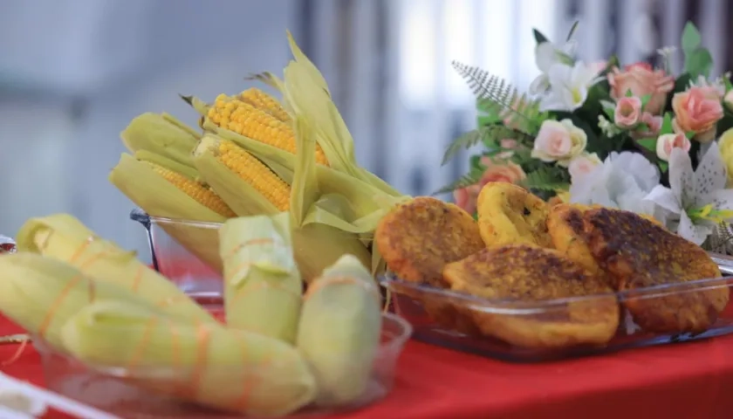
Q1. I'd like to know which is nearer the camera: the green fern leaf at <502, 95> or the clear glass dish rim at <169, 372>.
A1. That would be the clear glass dish rim.

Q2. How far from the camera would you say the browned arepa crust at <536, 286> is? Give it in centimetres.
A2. I'd say 80.3 centimeters.

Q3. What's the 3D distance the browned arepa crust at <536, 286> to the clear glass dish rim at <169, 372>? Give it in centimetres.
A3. Just about 26.3 centimeters.

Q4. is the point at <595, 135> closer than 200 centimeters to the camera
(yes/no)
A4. yes

